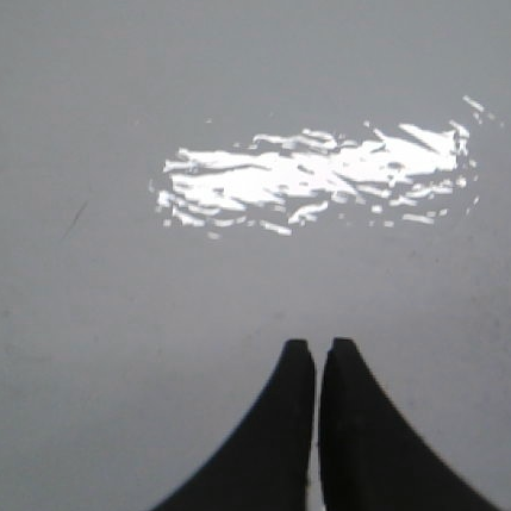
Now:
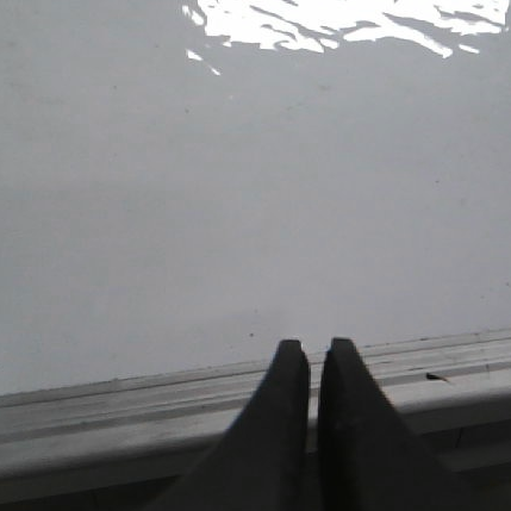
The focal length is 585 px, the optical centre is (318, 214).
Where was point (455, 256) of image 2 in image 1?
hidden
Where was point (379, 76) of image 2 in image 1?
[328, 300]
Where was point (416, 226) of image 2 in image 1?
hidden
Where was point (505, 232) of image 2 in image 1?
[454, 427]
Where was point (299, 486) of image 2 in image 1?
on the gripper
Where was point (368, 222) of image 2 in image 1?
hidden
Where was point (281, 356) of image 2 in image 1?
on the gripper
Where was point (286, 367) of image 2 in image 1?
on the gripper
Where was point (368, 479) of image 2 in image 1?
on the gripper
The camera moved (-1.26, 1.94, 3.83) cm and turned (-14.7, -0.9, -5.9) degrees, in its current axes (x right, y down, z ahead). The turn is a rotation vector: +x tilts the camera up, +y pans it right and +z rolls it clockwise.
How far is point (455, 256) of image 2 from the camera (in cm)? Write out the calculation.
Match in image 1: hidden, so can't triangulate
Estimated depth ≈ 18.4 cm
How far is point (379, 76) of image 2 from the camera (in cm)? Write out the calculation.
Match in image 1: (328, 300)
Lens distortion: small
Without the rotation = (328, 300) rotated by (14.7, 0.9, 5.9) degrees = (336, 150)
Disparity in y = 150 - 76 = 74 px
Pixels from centre = 150 - 214 = -64 px
Depth = (focal length * move down - pixels from centre * move ahead) / disparity = (585 * 1.94 - (-64) * 3.83) / 74 = (1134.9 - (-245.12)) / 74 = 1380.02 / 74 = 18.6 cm
